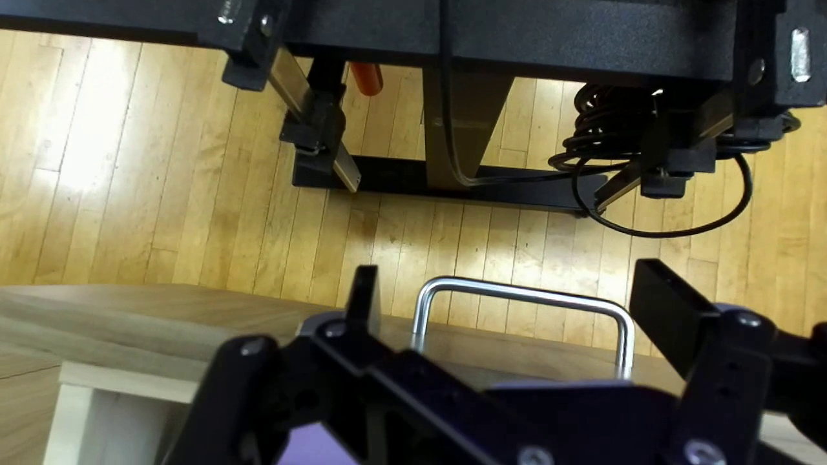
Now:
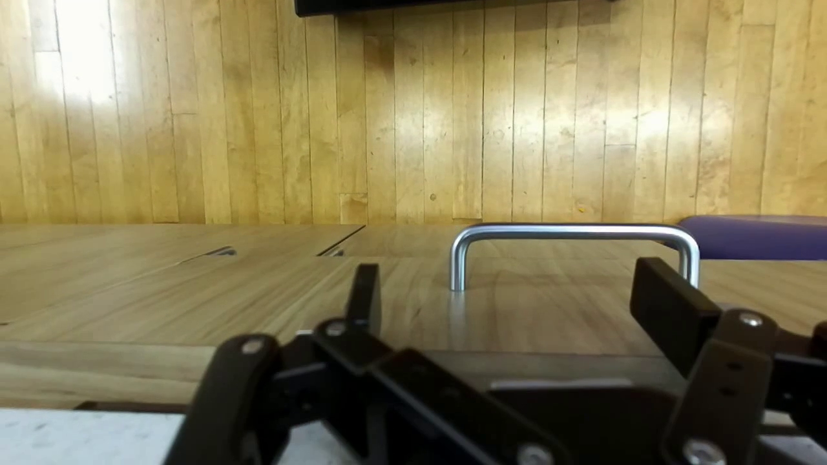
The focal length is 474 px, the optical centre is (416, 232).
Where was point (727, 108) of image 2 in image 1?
hidden
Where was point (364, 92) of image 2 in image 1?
[342, 259]
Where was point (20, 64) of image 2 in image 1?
[17, 176]
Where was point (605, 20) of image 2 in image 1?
[569, 233]
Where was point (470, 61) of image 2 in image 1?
[445, 248]
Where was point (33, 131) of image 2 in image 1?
[8, 241]
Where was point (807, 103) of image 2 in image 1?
hidden
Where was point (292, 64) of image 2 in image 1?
[279, 222]
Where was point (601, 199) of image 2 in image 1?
hidden
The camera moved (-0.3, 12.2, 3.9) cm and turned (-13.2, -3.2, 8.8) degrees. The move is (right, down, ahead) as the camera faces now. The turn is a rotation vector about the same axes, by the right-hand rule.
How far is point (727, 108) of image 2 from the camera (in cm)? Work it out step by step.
Same point in image 1: hidden, so can't triangulate
Depth ≈ 84.3 cm
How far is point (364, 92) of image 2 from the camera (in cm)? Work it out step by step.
Same point in image 1: (342, 259)
Lens distortion: small
Corrected for the turn = (342, 259) rotated by (13.2, 3.2, -8.8) degrees = (365, 159)
Disparity in y = 159 − 92 = 67 px
Pixels from centre = 159 − 232 = -73 px
Depth = (focal length × move down − pixels from centre × move ahead) / disparity = (474 × 12.2 − (-73) × 3.9) / 67 = (5782.8 − (-284.7)) / 67 = 6067.5 / 67 = 90.6 cm
